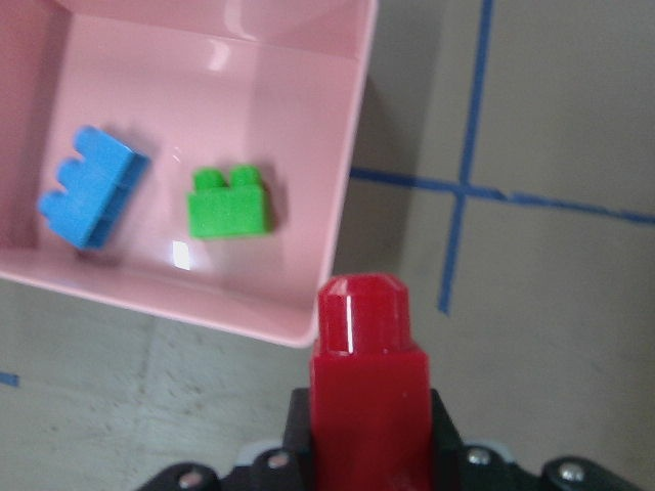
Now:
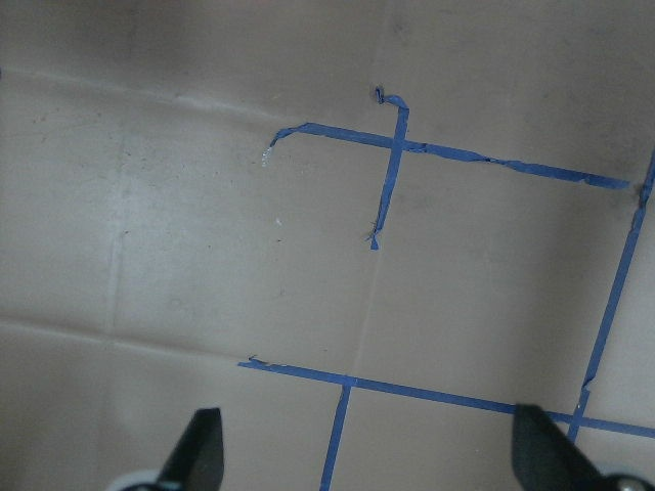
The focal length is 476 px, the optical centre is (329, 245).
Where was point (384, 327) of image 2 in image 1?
out of view
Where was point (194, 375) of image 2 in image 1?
out of view
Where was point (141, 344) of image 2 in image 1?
out of view
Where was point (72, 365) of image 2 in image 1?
out of view
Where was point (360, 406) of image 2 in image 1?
out of view
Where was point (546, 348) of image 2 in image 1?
out of view
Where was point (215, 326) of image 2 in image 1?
out of view
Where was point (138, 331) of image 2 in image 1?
out of view
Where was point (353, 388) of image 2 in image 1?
out of view
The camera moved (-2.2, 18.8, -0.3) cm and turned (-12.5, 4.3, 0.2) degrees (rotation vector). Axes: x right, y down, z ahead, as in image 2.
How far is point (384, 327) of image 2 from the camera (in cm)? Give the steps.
Same point in image 1: out of view, so can't triangulate
Depth ≈ 47.3 cm
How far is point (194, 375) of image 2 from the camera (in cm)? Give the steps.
Same point in image 1: out of view, so can't triangulate
Depth ≈ 48.6 cm
